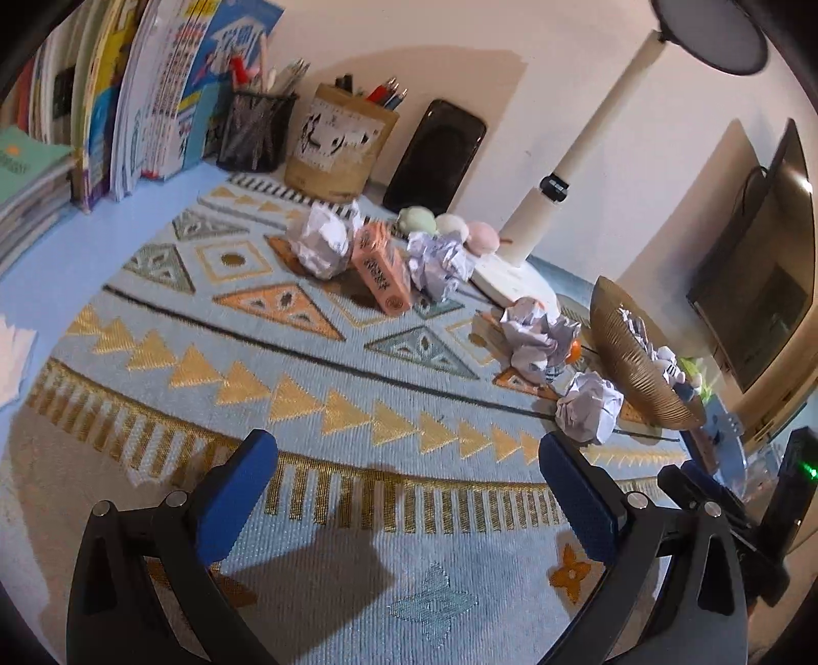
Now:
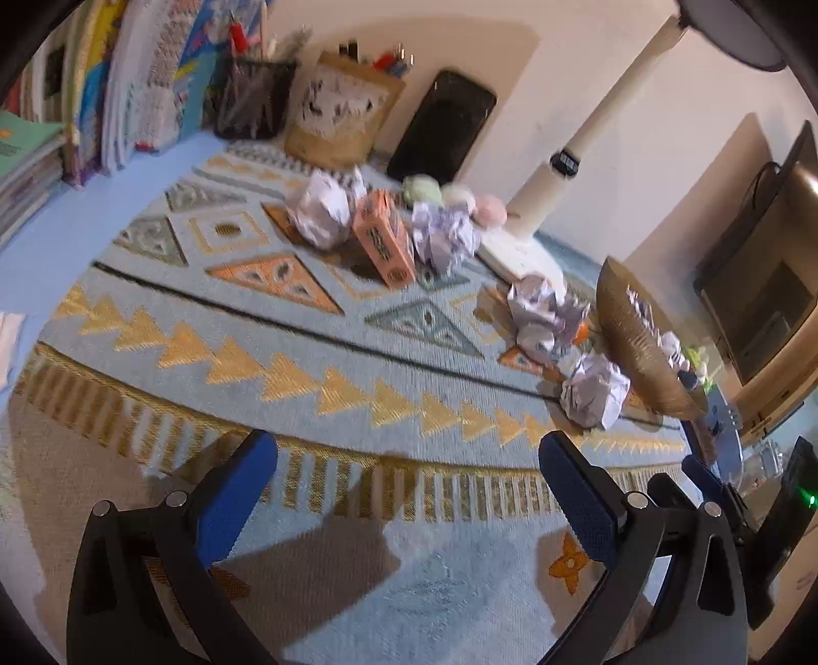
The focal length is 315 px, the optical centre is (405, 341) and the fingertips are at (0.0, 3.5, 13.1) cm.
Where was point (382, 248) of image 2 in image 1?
[380, 278]
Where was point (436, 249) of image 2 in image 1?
[431, 277]
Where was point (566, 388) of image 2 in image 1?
[560, 406]
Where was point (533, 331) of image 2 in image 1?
[527, 352]
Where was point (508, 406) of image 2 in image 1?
[504, 424]
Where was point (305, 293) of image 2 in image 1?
[307, 321]
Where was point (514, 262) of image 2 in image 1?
[507, 287]
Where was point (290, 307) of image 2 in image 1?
[293, 334]
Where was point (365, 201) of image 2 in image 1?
[362, 233]
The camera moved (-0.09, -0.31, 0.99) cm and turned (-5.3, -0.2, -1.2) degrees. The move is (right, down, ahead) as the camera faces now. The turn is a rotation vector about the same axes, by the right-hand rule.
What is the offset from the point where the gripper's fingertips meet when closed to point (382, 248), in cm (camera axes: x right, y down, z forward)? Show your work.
In image 1: (380, 278)
Lens distortion: small
Corrected for the turn = (380, 278) rotated by (5.3, 0.2, 1.2) degrees = (382, 247)
Disparity in y = 247 - 248 = -1 px, too small to triangulate
Estimated depth ≈ 18.6 cm
Right of the camera = (x - centre x) · depth / focal length = (382 - 405) · 18.6 / 315 = -1.4 cm
Down from the camera = (y - centre y) · depth / focal length = (248 - 341) · 18.6 / 315 = -5.5 cm
Offset = (right, down, depth) - fingertips = (-1.4, -5.5, 18.6) - (0.0, 3.5, 13.1) = (-1.4, -9.0, 5.5) cm
Between the fingers? no
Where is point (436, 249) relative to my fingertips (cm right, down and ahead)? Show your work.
In image 1: (431, 277)
Lens distortion: small
Corrected for the turn = (431, 277) rotated by (5.3, 0.2, 1.2) degrees = (434, 247)
Disparity in x = 434 - 436 = -2 px, too small to triangulate
Estimated depth ≈ 23.4 cm
Right of the camera ≈ 2.4 cm
Down from the camera ≈ -7.1 cm
Offset = (right, down, depth) - fingertips = (2.4, -7.1, 23.4) - (0.0, 3.5, 13.1) = (2.4, -10.6, 10.3) cm
Between the fingers? no
